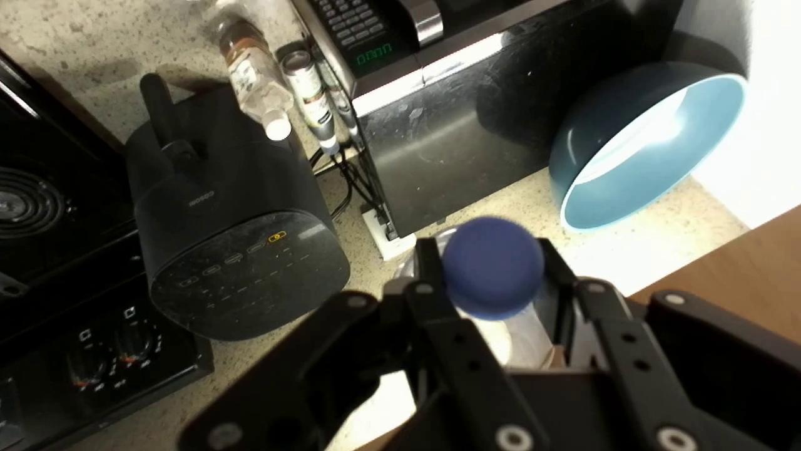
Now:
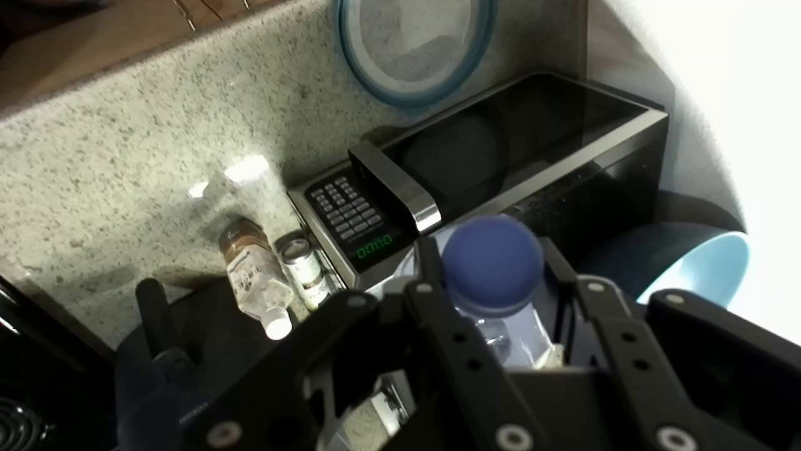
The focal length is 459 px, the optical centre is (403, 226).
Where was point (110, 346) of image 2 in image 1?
[119, 139]
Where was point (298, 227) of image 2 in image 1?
[300, 37]
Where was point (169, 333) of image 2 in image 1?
[175, 127]
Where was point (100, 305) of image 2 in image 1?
[106, 97]
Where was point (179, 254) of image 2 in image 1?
[180, 53]
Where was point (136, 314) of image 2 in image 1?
[142, 110]
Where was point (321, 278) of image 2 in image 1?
[322, 94]
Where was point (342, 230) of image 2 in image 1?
[343, 37]
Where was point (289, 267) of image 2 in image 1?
[289, 78]
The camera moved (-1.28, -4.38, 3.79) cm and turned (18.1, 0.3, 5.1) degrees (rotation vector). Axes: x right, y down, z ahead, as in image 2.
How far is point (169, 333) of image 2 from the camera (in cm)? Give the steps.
In image 1: (175, 127)
Lens distortion: small
With the camera's turn undone = (175, 127) rotated by (-18.1, -0.3, -5.1) degrees = (173, 294)
Disparity in y = 294 − 333 = -39 px
Pixels from centre = 294 − 226 = 68 px
Depth = (focal length × move down − pixels from centre × move ahead) ÷ disparity = (459 × (-4.38) − 68 × 3.79) ÷ (-39) = (-2010.42 − 257.72) ÷ (-39) = -2268.14 ÷ (-39) = 58.2 cm
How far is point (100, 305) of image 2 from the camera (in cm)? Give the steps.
In image 1: (106, 97)
Lens distortion: small
With the camera's turn undone = (106, 97) rotated by (-18.1, -0.3, -5.1) degrees = (107, 271)
Disparity in y = 271 − 305 = -34 px
Pixels from centre = 271 − 226 = 45 px
Depth = (focal length × move down − pixels from centre × move ahead) ÷ disparity = (459 × (-4.38) − 45 × 3.79) ÷ (-34) = (-2010.42 − 170.55) ÷ (-34) = -2180.97 ÷ (-34) = 64.1 cm
